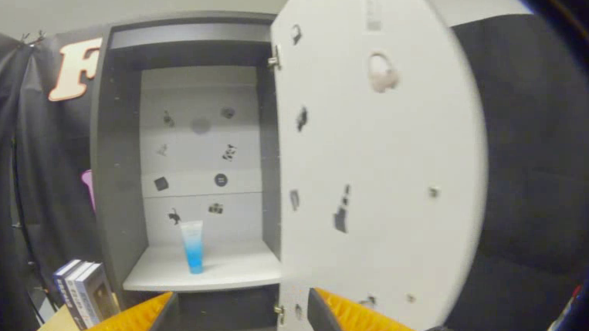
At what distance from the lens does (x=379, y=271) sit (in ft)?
0.673

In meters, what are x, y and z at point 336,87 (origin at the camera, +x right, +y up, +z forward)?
(0.051, 0.101, 0.273)

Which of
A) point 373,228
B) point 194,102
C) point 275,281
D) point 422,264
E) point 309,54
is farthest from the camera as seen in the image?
point 194,102

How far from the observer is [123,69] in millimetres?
475

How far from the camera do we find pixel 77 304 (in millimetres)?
397

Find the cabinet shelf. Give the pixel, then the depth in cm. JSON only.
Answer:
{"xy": [238, 269], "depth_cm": 49.9}

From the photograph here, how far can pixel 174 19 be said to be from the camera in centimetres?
40.0

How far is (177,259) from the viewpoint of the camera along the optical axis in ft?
1.750

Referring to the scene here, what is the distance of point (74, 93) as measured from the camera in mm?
555

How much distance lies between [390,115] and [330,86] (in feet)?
0.357

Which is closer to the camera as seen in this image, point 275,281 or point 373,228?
point 373,228

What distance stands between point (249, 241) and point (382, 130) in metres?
0.612

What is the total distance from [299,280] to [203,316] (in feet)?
1.245

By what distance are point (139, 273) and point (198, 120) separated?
20.00 inches

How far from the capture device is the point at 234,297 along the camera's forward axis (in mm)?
636

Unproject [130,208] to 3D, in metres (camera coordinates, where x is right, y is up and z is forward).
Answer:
(-0.387, -0.111, 0.504)

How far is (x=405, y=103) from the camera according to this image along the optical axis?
0.604ft

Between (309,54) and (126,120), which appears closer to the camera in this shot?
(309,54)
